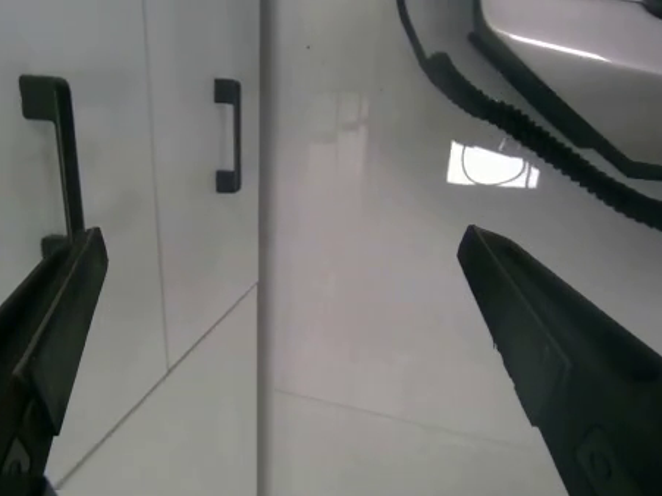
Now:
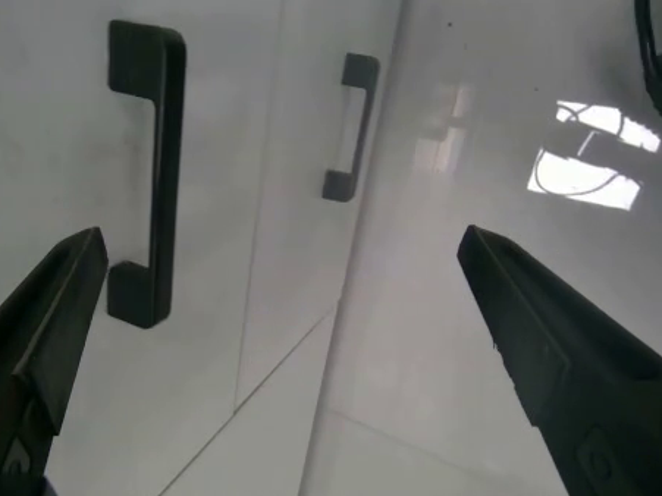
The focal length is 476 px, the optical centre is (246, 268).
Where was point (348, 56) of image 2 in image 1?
[216, 81]
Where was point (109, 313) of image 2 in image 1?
hidden
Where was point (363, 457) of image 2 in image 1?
[313, 426]
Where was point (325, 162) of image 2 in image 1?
[213, 164]
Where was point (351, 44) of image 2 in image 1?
[218, 71]
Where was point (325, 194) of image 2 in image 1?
[217, 189]
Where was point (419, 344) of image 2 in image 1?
[339, 314]
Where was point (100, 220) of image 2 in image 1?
[29, 205]
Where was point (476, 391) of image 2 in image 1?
[392, 345]
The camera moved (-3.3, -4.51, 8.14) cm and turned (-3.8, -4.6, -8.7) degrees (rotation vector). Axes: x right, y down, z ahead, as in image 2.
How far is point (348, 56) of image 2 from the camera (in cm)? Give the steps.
Same point in image 1: (216, 81)
Lens distortion: small
Corrected for the turn = (216, 81) rotated by (3.8, 4.6, 8.7) degrees = (286, 44)
Disparity in x = 286 - 348 = -62 px
Pixels from centre = 286 - 246 = 40 px
Depth = (focal length · move right - pixels from centre · move ahead) / disparity = (476 · (-3.3) - 40 · 8.14) / (-62) = (-1570.8 - 325.6) / (-62) = -1896.4 / (-62) = 30.6 cm
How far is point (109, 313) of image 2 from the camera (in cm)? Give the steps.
Same point in image 1: hidden, so can't triangulate
Depth by eye ≈ 17.6 cm
